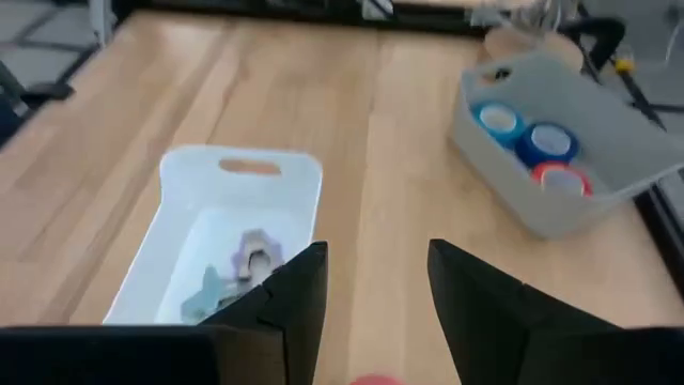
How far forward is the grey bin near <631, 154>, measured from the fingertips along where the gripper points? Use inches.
approx. 10.2 inches
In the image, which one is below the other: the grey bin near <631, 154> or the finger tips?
the finger tips
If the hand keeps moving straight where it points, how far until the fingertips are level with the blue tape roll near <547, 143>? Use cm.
approx. 29.3 centimetres
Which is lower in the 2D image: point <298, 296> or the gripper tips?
point <298, 296>
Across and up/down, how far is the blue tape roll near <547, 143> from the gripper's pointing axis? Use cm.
right 22.3 centimetres / down 2.7 centimetres
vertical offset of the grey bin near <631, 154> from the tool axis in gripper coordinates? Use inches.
down 1.2 inches
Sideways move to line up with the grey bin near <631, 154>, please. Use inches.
right 11.6 inches
